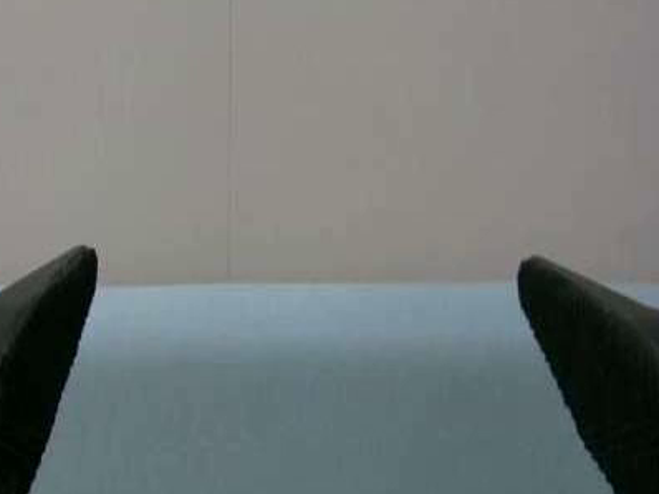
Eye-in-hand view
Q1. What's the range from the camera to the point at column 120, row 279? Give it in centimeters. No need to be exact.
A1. Roughly 60 cm.

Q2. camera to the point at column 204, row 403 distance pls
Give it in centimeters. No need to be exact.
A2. Around 49 cm.

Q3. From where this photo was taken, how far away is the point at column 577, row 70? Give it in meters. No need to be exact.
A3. About 0.67 m.

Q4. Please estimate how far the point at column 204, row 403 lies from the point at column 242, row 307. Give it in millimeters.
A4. Around 77 mm.

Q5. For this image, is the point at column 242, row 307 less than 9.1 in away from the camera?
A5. nope

